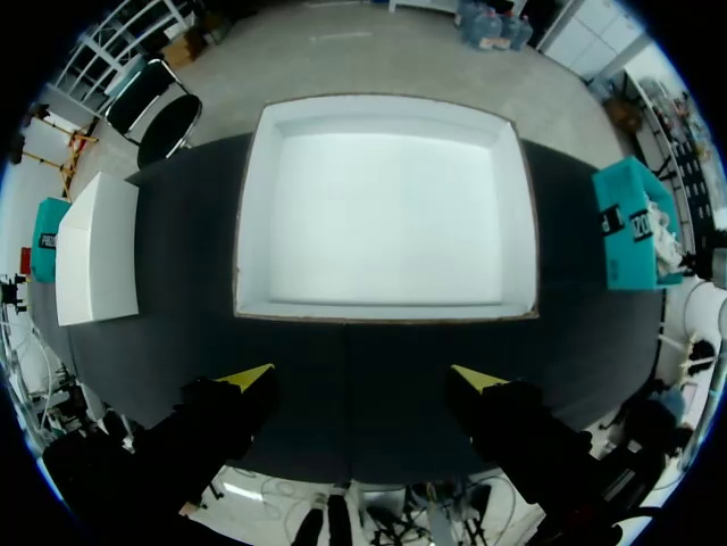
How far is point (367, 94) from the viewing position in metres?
0.243

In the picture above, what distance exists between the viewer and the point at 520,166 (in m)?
0.259

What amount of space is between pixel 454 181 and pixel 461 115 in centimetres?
11.4

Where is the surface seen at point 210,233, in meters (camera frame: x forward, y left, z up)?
(0.350, 0.265, 0.078)

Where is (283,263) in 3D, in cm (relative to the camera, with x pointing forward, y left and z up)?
(34.6, 12.1, 2.3)

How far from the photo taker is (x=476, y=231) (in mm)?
347

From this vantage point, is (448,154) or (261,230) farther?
(448,154)

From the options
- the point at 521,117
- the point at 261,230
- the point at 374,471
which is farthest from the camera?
the point at 521,117

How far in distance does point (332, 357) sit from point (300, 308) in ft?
0.345

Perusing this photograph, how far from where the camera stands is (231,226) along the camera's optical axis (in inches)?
13.78

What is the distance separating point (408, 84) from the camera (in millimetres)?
911

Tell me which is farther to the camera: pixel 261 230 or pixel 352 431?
pixel 352 431

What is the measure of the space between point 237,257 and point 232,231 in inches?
5.37

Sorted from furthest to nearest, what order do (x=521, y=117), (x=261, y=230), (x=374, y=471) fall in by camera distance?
1. (x=521, y=117)
2. (x=374, y=471)
3. (x=261, y=230)

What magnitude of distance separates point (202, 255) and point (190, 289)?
0.067 meters

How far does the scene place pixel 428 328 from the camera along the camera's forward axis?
1.141ft

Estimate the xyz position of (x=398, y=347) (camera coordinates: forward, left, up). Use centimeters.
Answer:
(34.8, -5.1, -10.3)

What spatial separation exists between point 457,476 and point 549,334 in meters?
0.341

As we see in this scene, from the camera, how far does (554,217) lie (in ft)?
1.144

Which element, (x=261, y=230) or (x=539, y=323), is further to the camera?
(x=539, y=323)

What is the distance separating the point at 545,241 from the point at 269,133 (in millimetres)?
503

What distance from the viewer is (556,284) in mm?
347

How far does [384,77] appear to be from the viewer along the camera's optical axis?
918 millimetres
